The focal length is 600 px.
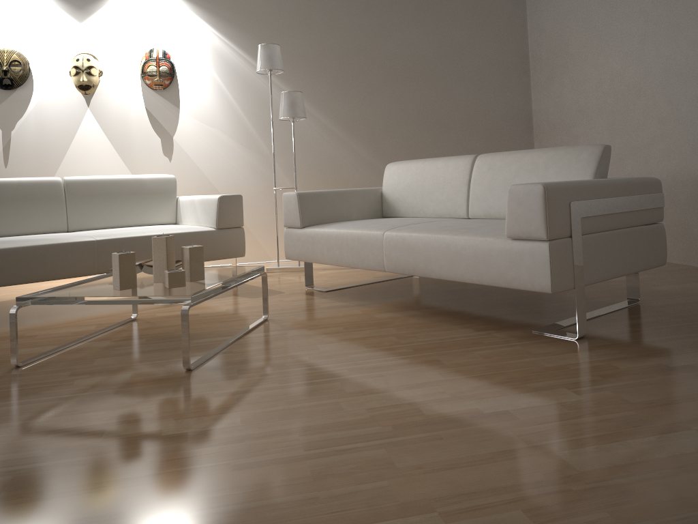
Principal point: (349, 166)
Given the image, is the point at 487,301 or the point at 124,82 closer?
the point at 487,301

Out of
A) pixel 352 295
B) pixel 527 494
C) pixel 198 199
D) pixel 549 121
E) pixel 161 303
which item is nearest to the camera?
pixel 527 494

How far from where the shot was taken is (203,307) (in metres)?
3.13

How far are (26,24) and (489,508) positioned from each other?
4.72 metres

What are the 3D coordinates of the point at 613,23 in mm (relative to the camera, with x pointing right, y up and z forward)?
(1932, 1044, 4366)

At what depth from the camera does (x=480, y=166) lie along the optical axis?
10.4 feet

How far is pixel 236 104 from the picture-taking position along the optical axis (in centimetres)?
489

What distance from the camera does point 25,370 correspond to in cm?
211

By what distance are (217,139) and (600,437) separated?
393 cm

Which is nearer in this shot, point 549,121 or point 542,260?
point 542,260

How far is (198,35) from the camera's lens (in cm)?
484

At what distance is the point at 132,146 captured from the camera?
185 inches

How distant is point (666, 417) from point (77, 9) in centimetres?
467

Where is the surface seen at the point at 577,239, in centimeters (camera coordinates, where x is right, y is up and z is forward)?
(84, -27, 220)

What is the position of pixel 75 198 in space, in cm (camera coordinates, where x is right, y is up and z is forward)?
(-170, -20, 371)

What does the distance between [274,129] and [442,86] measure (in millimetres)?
1546

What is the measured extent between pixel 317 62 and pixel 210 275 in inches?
114

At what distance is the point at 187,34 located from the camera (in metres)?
4.82

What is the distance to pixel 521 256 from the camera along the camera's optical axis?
7.18 ft

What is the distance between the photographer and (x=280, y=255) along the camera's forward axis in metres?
4.92

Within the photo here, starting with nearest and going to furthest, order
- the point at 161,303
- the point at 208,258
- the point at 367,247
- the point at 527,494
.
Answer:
1. the point at 527,494
2. the point at 161,303
3. the point at 367,247
4. the point at 208,258

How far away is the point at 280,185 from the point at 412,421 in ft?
11.6

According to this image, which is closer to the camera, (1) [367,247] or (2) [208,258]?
(1) [367,247]
